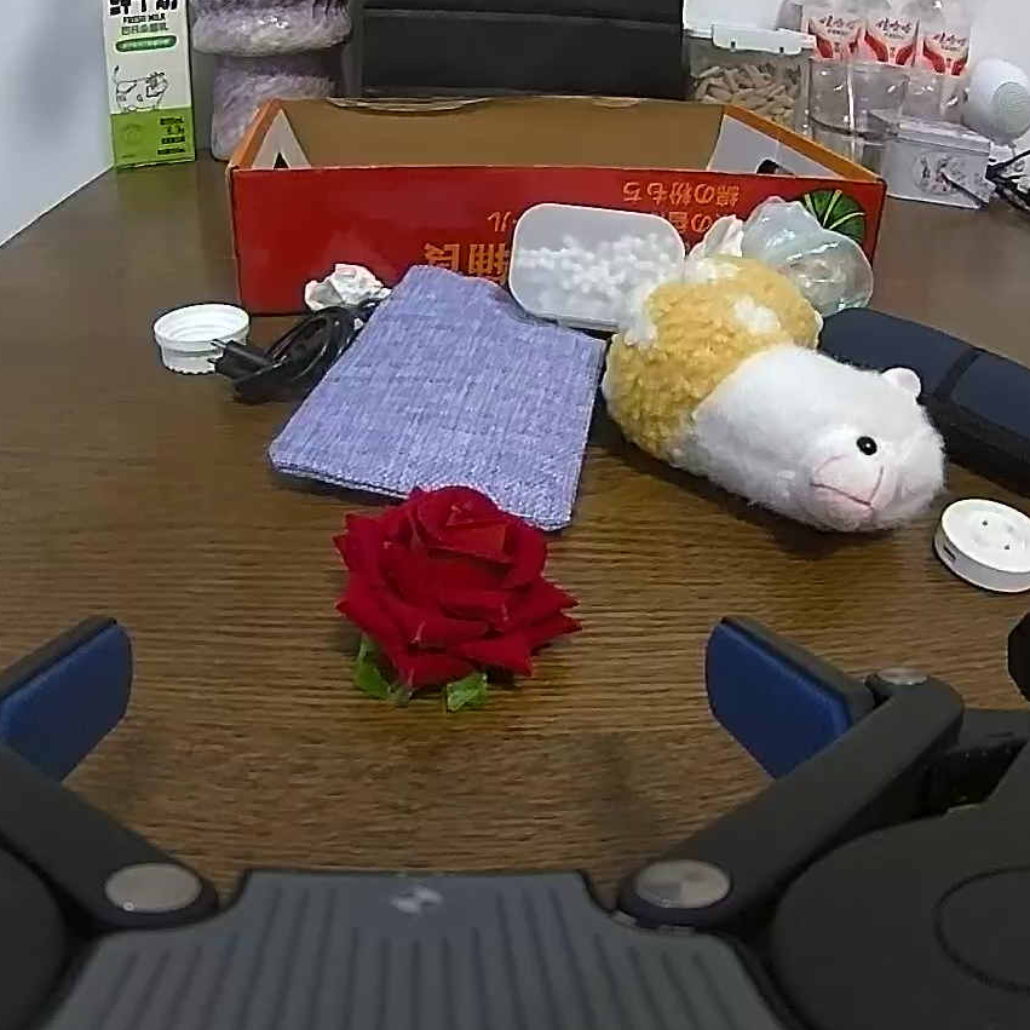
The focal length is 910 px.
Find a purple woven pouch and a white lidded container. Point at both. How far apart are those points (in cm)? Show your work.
Purple woven pouch: pixel (447, 397), depth ≈ 30.6 cm
White lidded container: pixel (592, 264), depth ≈ 32.7 cm
Gap across the image ≈ 7.3 cm
Depth gap = 32.7 − 30.6 = 2.1 cm
Distance = √(gap across the image² + depth gap²) = √(7.3² + 2.1²) = 7.6 cm
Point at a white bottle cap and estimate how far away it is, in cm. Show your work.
Pixel: (201, 333)
Edges: (154, 338), (245, 338)
Apparent size = 245 − 154 = 91 px
Actual size ≈ 3.9 cm
Depth = focal length × actual size / apparent size = 910 × 3.9 / 91 = 39.0 cm
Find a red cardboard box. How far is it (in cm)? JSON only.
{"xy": [380, 209], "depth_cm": 37.8}
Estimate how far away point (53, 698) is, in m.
0.112
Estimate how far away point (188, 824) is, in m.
0.177
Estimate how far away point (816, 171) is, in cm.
47.9
